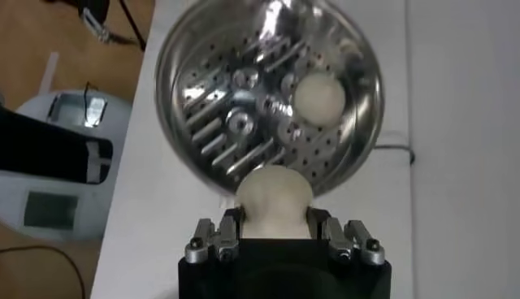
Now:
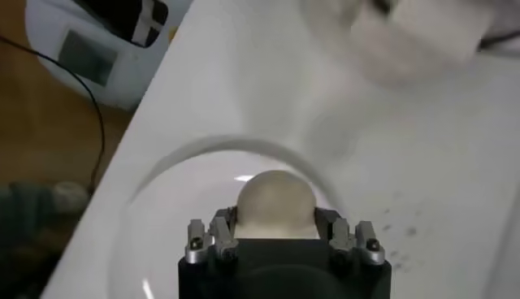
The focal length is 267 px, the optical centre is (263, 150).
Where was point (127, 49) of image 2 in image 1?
[86, 190]
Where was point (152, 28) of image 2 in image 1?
[102, 164]
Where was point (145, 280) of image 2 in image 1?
out of view
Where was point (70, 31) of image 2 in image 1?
[30, 191]
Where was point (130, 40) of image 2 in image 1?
[85, 181]
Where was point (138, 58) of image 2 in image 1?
[96, 193]
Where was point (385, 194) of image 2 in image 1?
hidden
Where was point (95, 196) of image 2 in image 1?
out of view
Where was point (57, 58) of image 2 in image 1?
[22, 221]
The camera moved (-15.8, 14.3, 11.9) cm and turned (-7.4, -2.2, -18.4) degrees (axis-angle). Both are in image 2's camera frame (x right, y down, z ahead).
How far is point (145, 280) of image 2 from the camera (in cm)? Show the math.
In image 1: out of view, so can't triangulate
Estimated depth ≈ 34.4 cm
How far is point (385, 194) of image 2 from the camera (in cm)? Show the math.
In image 1: hidden, so can't triangulate
Estimated depth ≈ 40.3 cm
